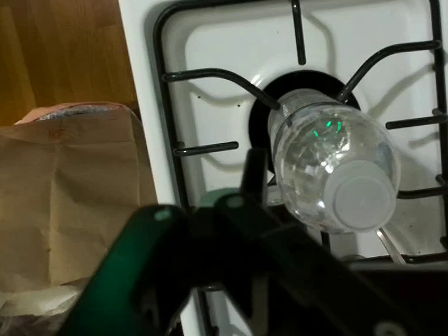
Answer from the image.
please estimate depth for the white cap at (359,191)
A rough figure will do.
17 centimeters
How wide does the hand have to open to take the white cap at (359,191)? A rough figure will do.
3 centimeters
